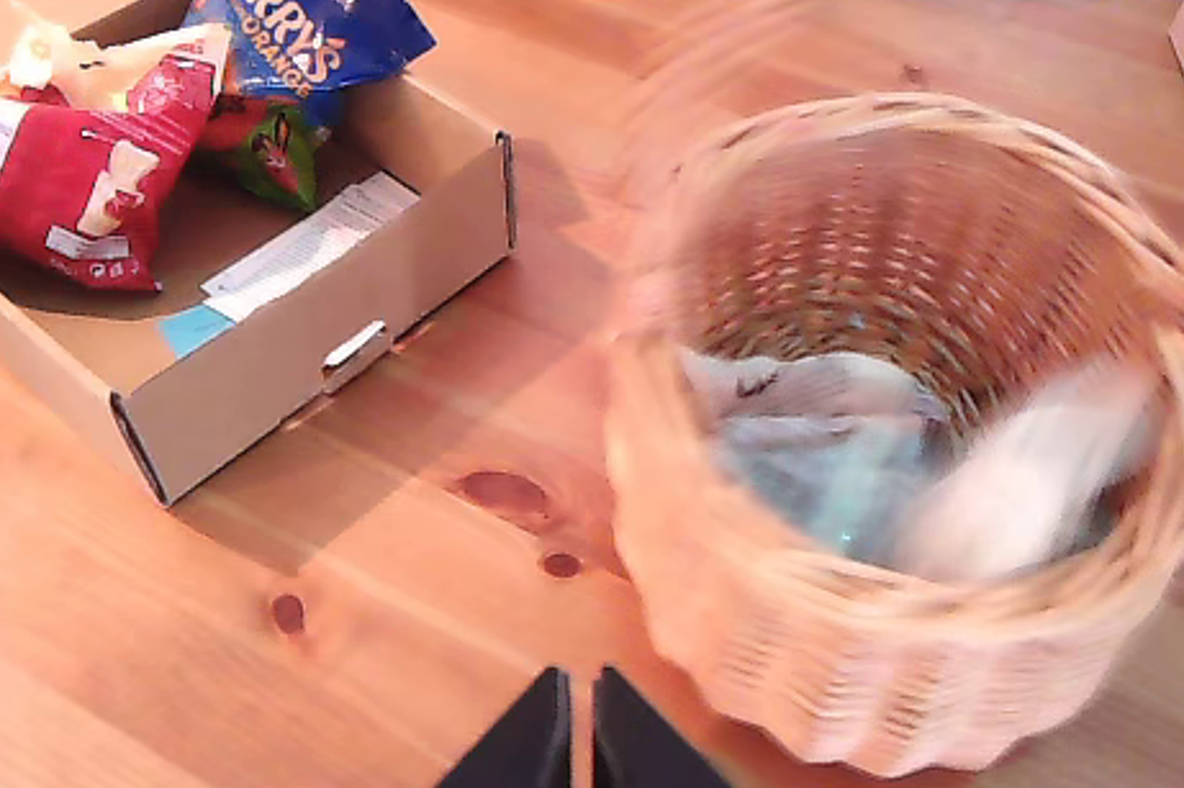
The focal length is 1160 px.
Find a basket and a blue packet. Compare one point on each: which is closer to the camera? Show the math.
Basket: pixel (936, 234), depth: about 43.8 cm
Blue packet: pixel (319, 19), depth: about 49.4 cm
Depths: 43.8 < 49.4
Closer to the camera: basket
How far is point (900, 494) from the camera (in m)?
0.389
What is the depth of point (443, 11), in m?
0.660
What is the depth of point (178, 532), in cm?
44.9
